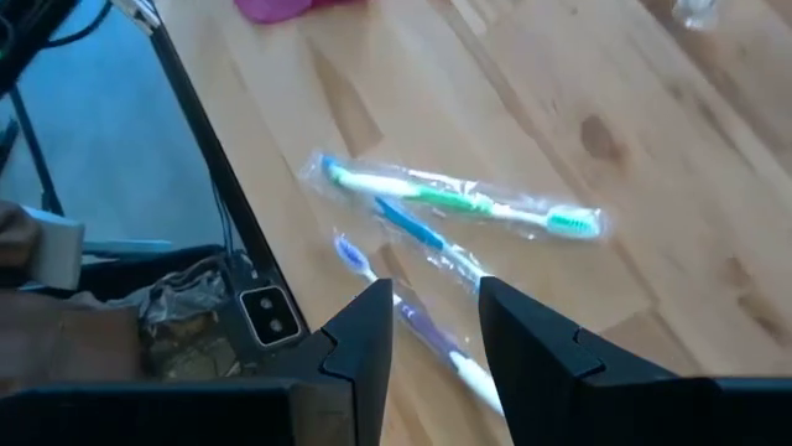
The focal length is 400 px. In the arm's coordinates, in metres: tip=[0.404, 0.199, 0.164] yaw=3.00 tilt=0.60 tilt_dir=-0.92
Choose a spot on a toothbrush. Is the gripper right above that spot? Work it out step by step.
Toothbrush: at (571, 222)
Going straight down, the gripper lands at: (532, 261)
Offset right in the picture: about 0.024 m
Offset up in the picture: about 0.025 m
Picture right, in the arm's axes = (cos(yaw), sin(yaw)) = (cos(3.00), sin(3.00)) = (-0.990, 0.141)
Picture up, in the arm's axes = (-sin(yaw), cos(yaw)) = (-0.141, -0.990)
Move = offset right * picture right + offset up * picture up = 0.024 * (-0.990, 0.141) + 0.025 * (-0.141, -0.990) = (-0.027, -0.021) m
Goal = tip + move = (0.404, 0.199) + (-0.027, -0.021) = (0.377, 0.178) m
Distance to move = sqrt((-0.027)^2 + (-0.021)^2) = 0.034 m
Lined up (within 0.02 m)? 0.034 >= 0.02, so no
